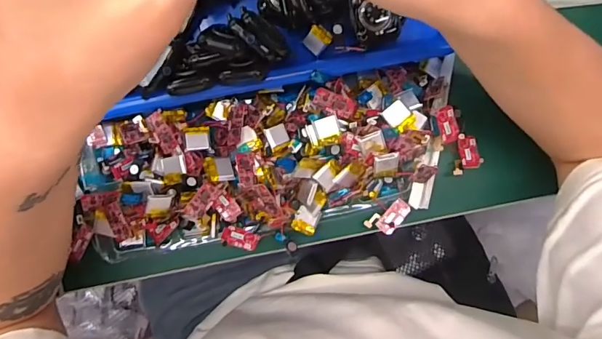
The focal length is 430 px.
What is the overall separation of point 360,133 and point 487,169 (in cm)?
11.8

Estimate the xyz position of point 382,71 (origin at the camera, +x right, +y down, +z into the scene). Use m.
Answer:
(0.065, -0.078, 0.346)

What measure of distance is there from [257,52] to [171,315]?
355mm

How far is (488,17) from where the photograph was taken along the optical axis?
203mm

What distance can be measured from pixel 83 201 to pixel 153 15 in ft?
0.767

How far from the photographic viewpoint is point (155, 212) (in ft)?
1.047

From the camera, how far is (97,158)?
1.101 ft

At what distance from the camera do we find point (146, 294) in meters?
0.545

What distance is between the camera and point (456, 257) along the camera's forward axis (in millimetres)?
483

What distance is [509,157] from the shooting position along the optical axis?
355mm

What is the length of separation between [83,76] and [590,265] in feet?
0.953

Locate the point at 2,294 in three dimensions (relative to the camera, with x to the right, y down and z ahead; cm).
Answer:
(-16.9, 7.1, 24.6)

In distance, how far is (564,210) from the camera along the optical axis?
1.007 ft

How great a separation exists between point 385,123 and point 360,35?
71 millimetres

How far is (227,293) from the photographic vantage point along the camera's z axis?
509 mm

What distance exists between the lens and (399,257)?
48.1 cm

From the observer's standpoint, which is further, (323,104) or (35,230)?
(323,104)

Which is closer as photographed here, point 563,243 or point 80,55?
point 80,55

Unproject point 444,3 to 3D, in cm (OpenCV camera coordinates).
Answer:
(6.4, -7.4, 19.4)

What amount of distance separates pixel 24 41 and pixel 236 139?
0.196m

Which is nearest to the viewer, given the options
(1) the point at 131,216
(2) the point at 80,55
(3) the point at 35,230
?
(2) the point at 80,55

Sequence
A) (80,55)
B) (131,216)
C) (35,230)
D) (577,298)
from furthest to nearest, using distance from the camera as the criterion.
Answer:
(131,216), (577,298), (35,230), (80,55)

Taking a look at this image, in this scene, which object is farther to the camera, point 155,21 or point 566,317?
point 566,317
